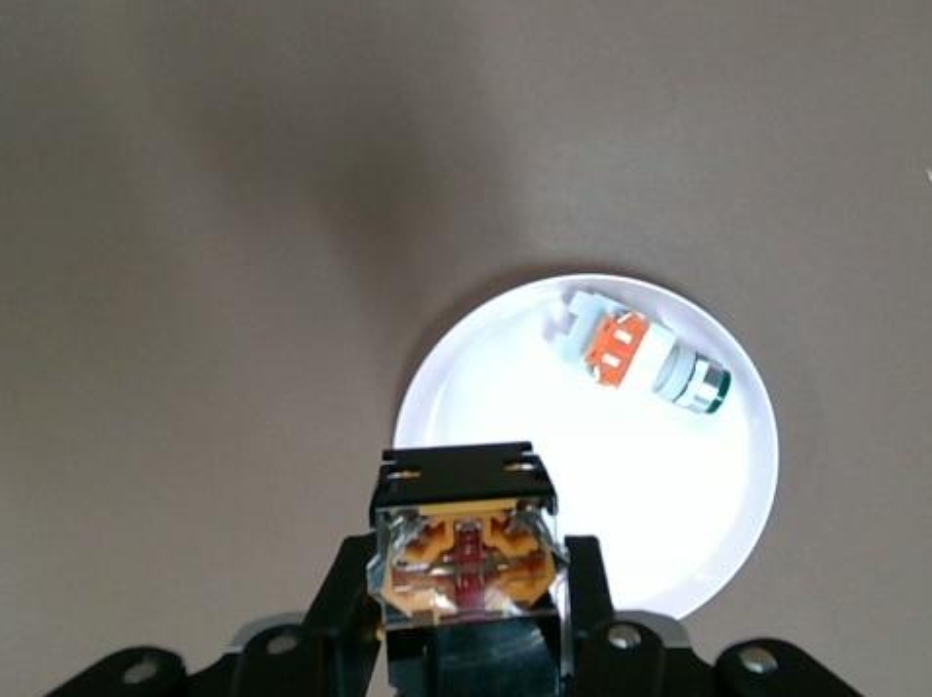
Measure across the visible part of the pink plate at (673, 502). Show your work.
True size ≈ 17.8 cm
Opposite edges: (465, 316), (760, 531)
Size in the image = √((760 - 465)² + (531 - 316)²) = 365 px
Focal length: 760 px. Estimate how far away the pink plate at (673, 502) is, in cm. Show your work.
Distance = focal length · true size / size in the image = 760 · 17.8 / 365 = 37.1 cm
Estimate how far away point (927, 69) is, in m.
0.35
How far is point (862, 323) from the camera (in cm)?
37.1
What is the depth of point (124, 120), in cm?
35.3
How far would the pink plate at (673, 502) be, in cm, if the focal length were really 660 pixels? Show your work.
Distance = focal length · true size / size in the image = 660 · 17.8 / 365 = 32.2 cm
